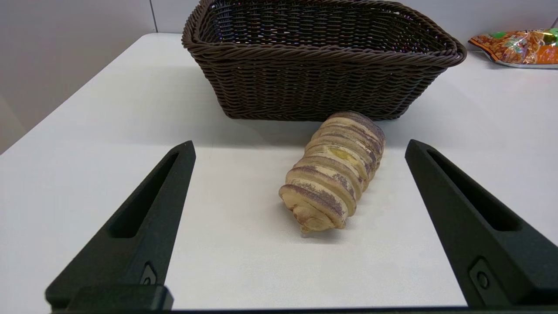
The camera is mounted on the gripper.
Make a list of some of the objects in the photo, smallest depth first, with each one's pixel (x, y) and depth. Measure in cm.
1. beige bread roll: [324, 189]; 22.1 cm
2. brown wicker basket: [305, 60]; 27.1 cm
3. orange snack bag: [530, 48]; 52.8 cm

